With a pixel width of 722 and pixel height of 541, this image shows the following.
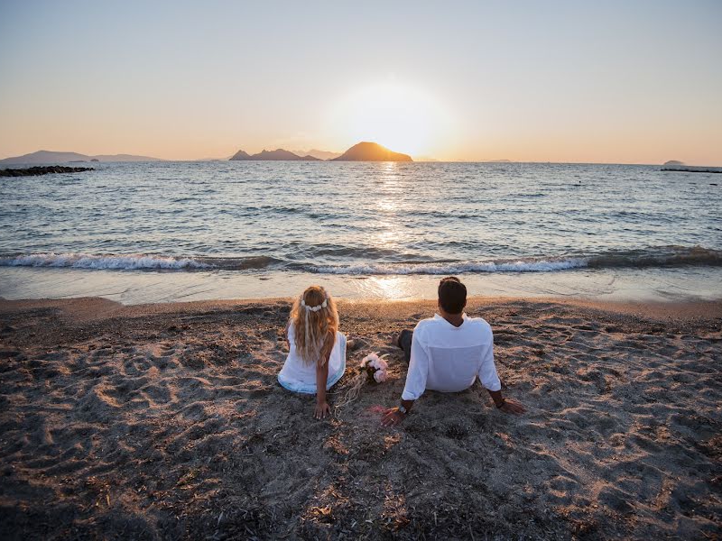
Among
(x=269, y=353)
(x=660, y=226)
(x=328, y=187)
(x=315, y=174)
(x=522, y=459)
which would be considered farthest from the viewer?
(x=315, y=174)

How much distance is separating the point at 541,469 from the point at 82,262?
504 inches

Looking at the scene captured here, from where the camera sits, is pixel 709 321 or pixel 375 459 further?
pixel 709 321

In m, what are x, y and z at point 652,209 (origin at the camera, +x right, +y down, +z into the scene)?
(18.76, -3.93, 23.04)

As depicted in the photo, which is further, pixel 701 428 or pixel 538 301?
pixel 538 301

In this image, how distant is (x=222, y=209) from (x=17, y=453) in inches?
798

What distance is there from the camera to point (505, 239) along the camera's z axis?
15052mm

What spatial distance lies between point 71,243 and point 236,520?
14716 millimetres

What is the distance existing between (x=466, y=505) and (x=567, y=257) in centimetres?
1045

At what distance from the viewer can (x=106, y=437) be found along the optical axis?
3852 millimetres

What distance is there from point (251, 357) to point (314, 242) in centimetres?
903

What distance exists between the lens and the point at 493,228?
1729 centimetres

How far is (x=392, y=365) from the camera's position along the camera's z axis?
5231mm

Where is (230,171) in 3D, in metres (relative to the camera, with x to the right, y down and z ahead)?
(-23.61, -18.02, 68.99)

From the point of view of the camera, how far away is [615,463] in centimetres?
338

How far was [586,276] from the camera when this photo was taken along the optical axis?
33.3ft

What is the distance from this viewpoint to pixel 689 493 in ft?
9.90

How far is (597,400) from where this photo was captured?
4.24m

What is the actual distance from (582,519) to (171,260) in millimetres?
11356

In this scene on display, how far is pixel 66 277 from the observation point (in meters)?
10.2

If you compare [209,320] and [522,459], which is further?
[209,320]

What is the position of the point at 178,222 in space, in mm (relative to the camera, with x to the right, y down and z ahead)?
(-8712, -2317, 18261)

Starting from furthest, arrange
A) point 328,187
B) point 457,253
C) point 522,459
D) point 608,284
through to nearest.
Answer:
point 328,187
point 457,253
point 608,284
point 522,459
